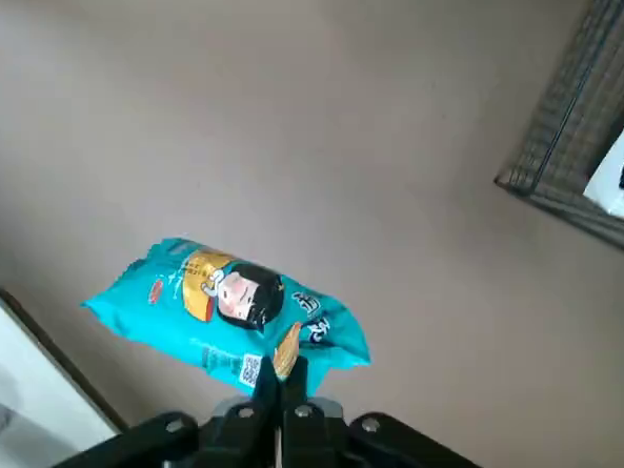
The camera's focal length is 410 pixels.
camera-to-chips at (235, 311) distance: 14.7 centimetres
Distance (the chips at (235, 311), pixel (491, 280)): 34.6 centimetres
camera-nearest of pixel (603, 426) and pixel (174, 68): pixel (174, 68)
